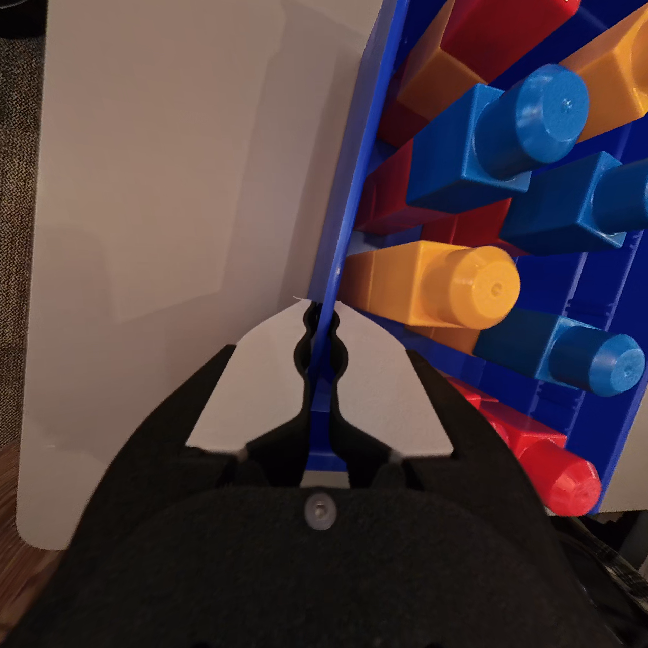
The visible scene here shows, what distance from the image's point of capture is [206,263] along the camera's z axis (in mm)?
185

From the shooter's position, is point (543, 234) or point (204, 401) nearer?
point (204, 401)

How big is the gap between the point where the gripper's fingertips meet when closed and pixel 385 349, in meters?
0.057

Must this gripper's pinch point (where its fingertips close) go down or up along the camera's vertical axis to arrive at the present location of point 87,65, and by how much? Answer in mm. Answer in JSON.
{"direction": "up", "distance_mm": 135}

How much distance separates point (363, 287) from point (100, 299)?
0.166m

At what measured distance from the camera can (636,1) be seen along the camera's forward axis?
133 mm

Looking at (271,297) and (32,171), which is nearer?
(271,297)

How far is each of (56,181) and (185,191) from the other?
0.224 ft

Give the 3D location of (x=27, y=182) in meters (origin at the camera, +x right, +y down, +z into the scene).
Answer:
(-0.784, -0.374, 0.719)

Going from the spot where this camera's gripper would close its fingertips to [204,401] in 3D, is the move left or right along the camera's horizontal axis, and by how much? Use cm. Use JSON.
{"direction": "left", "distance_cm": 3.2}

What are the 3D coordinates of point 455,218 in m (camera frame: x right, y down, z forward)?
(0.086, -0.069, 0.177)

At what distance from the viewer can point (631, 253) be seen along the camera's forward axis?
0.175 meters

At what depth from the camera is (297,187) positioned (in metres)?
0.191

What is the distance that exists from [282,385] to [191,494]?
0.109 feet

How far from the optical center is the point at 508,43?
11.3 centimetres

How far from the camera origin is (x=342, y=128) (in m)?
0.192

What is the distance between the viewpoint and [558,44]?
0.512 ft

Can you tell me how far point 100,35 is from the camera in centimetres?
15.2

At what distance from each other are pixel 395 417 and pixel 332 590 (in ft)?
0.126

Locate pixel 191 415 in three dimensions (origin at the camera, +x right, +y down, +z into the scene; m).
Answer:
(-0.034, 0.024, 0.070)

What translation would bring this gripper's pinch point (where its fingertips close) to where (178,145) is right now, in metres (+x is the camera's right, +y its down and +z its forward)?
(-0.090, -0.102, 0.026)

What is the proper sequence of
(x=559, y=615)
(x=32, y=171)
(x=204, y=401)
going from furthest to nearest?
1. (x=32, y=171)
2. (x=204, y=401)
3. (x=559, y=615)

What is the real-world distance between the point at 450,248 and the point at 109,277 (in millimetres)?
196

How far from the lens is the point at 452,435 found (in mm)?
67

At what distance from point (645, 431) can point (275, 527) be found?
53.7 cm

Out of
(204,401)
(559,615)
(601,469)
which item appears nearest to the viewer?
(559,615)
